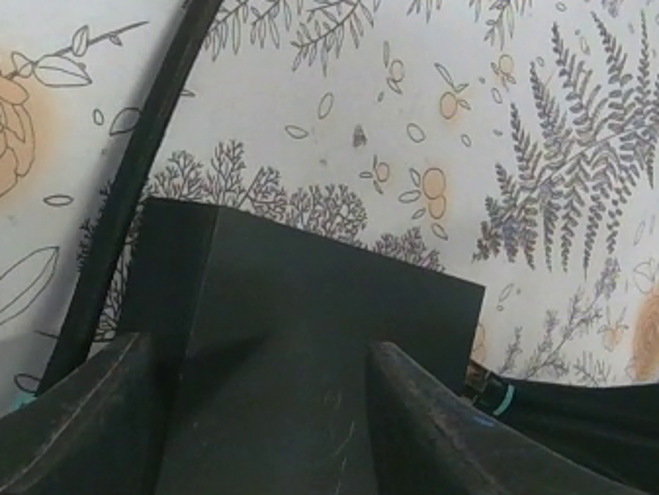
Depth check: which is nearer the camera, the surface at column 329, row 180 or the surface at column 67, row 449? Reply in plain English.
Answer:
The surface at column 67, row 449, it seems.
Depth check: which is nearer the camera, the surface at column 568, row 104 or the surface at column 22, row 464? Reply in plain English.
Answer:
The surface at column 22, row 464, it seems.
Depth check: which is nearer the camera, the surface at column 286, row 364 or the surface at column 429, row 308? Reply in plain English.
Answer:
The surface at column 286, row 364, it seems.
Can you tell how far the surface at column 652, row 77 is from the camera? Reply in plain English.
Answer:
Somewhere near 13.4 inches.
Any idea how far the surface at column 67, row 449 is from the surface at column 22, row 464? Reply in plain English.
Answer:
Roughly 0.3 inches in a straight line.
